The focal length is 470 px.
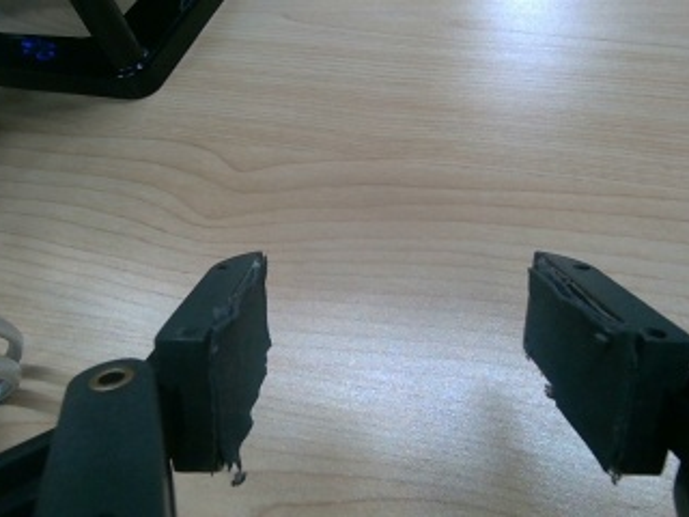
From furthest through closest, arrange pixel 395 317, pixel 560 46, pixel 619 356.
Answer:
pixel 560 46 → pixel 395 317 → pixel 619 356

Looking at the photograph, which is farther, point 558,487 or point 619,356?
point 558,487

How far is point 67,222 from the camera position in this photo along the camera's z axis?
0.198m

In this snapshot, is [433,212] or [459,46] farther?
[459,46]

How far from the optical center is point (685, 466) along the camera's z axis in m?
0.064

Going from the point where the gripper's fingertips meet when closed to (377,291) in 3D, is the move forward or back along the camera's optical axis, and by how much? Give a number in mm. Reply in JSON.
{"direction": "forward", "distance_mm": 49}

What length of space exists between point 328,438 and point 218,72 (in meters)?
0.186

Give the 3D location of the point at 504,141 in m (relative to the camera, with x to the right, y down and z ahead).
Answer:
(0.065, -0.047, 0.187)

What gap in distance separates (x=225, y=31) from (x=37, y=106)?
0.104 m

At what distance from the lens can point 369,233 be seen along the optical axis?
17.4 cm

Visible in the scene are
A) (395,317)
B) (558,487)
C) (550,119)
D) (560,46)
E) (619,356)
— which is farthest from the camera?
(560,46)

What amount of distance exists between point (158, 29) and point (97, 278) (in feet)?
0.460

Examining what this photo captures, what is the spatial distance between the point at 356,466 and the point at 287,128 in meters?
0.142

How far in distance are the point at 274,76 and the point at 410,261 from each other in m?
0.123

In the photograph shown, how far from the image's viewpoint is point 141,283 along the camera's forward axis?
0.177 m

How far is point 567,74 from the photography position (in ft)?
0.660

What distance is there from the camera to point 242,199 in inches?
7.50

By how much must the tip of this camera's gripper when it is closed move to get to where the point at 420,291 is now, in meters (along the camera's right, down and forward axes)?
(0.014, 0.005, 0.047)

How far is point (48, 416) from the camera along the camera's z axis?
15.5cm

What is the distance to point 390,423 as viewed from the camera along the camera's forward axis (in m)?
0.138

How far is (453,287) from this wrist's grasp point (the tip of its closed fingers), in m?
0.052

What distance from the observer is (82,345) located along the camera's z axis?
167 millimetres

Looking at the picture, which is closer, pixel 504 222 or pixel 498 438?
pixel 498 438

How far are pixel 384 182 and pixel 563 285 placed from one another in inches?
4.29

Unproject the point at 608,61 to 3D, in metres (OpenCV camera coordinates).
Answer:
(0.117, -0.087, 0.202)

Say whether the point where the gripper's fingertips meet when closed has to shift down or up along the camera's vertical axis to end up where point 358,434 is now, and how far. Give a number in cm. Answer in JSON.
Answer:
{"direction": "down", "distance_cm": 4.5}

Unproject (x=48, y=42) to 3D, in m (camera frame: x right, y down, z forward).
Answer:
(-0.157, -0.115, 0.250)
